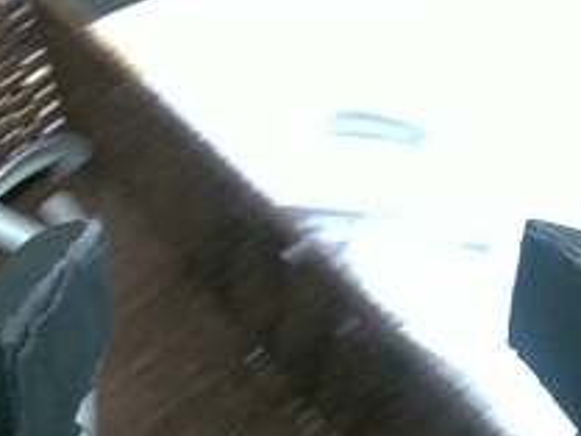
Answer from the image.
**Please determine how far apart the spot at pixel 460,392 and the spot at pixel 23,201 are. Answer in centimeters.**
24.8 centimetres or so.

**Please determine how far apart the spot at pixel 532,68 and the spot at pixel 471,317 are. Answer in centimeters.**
21.9 centimetres or so.

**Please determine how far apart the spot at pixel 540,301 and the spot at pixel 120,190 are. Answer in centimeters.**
25.3 centimetres or so.

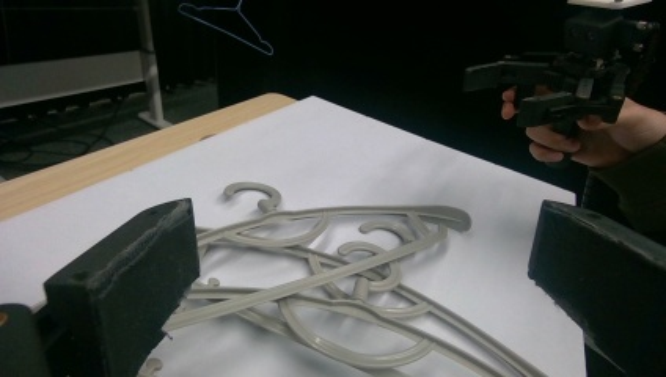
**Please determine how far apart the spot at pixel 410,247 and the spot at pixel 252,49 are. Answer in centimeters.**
130.5 centimetres or so.

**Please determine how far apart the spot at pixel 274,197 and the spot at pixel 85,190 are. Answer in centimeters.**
20.0 centimetres or so.

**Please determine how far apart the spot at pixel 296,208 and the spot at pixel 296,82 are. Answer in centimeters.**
101.7 centimetres or so.

